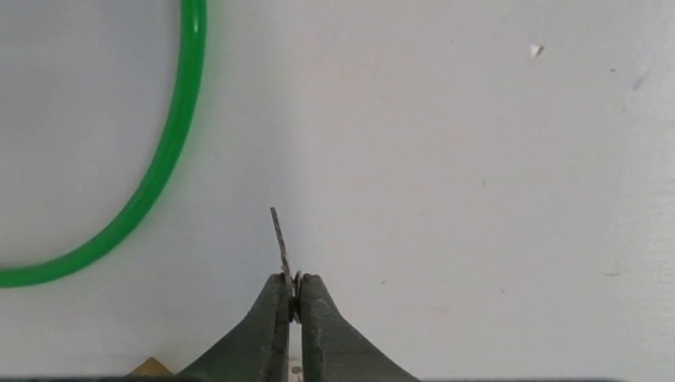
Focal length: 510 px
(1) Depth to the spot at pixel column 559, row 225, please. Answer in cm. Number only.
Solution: 21.9
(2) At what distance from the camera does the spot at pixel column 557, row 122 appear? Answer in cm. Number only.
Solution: 21.3
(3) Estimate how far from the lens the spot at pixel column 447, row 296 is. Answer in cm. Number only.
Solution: 23.6
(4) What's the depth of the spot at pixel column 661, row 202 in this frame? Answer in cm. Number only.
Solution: 20.8
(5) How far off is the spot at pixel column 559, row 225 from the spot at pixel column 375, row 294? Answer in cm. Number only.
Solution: 8.6
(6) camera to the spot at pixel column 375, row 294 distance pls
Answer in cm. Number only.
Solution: 24.5
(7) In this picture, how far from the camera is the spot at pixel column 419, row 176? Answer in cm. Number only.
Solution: 23.0
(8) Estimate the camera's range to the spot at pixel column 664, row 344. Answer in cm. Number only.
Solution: 21.5
